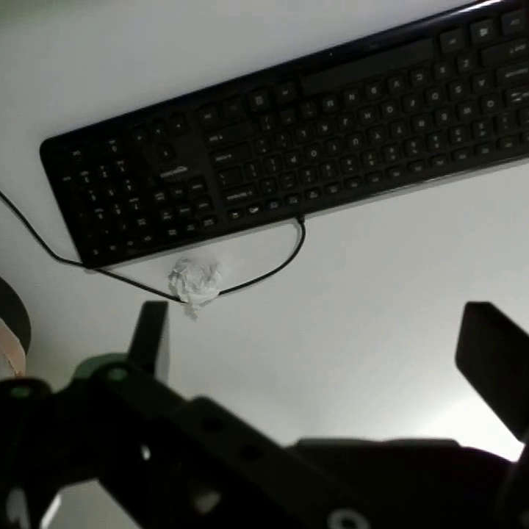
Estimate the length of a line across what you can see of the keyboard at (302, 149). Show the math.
True size ≈ 13.6 cm
Edge pixels: (280, 64), (319, 210)
Size in pixels = √((319 − 280)² + (210 − 64)²) = 151 px
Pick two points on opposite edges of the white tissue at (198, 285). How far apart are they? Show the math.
True size ≈ 5.4 cm
Edge pixels: (169, 280), (219, 289)
Size in pixels = √((219 − 169)² + (289 − 280)²) = 51 px
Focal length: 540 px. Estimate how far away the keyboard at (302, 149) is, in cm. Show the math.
Depth = focal length × true size / size in pixels = 540 × 13.6 / 151 = 48.6 cm
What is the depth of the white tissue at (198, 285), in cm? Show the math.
Depth = focal length × true size / size in pixels = 540 × 5.4 / 51 = 57.2 cm
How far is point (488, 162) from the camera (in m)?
0.475
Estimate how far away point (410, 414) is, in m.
0.626
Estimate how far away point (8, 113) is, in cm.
52.0
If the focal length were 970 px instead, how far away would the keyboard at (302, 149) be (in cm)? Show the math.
Depth = focal length × true size / size in pixels = 970 × 13.6 / 151 = 87.4 cm
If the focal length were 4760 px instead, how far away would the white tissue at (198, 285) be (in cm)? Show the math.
Depth = focal length × true size / size in pixels = 4760 × 5.4 / 51 = 504.0 cm
